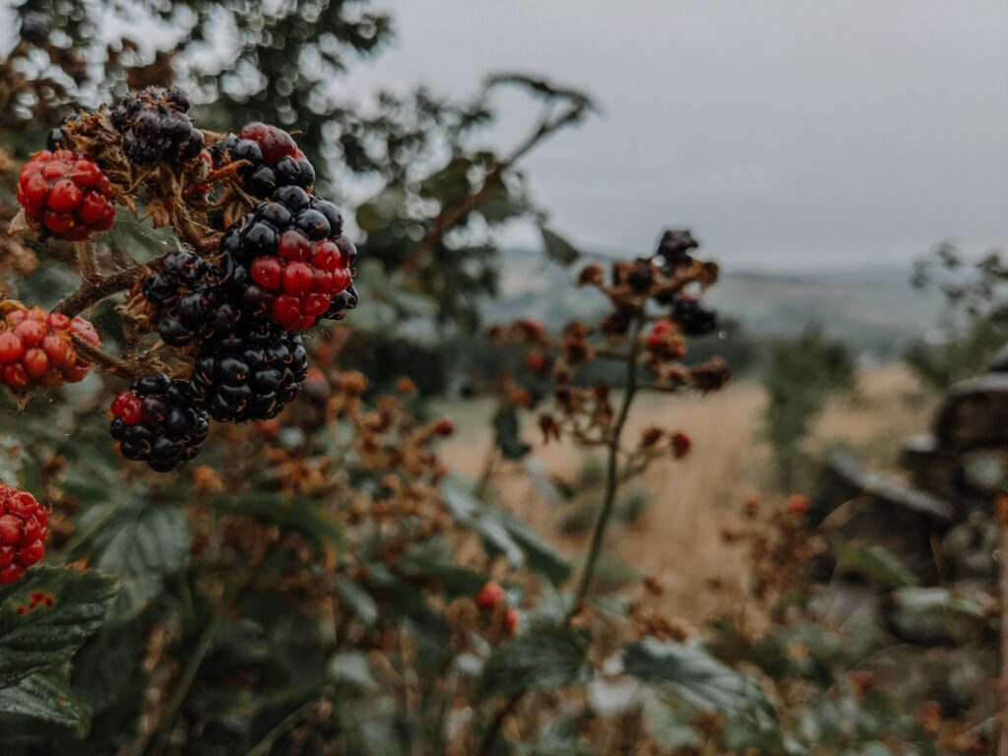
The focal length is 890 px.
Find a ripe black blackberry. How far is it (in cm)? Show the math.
Location: (290, 260)
Edges: (269, 201), (313, 324)
Apparent span = sqrt((313 - 269)^2 + (324 - 201)^2) = 131 px
Real span: about 2.6 cm
Depth = focal length * real span / apparent span = 890 * 2.6 / 131 = 17.7 cm
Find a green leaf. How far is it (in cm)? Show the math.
Location: (694, 676)
Edges: (623, 649), (772, 708)
Apparent span = sqrt((772 - 623)^2 + (708 - 649)^2) = 160 px
Real span: about 5.2 cm
Depth = focal length * real span / apparent span = 890 * 5.2 / 160 = 28.9 cm
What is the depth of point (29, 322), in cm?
17.3
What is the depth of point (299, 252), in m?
0.174
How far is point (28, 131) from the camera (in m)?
0.302
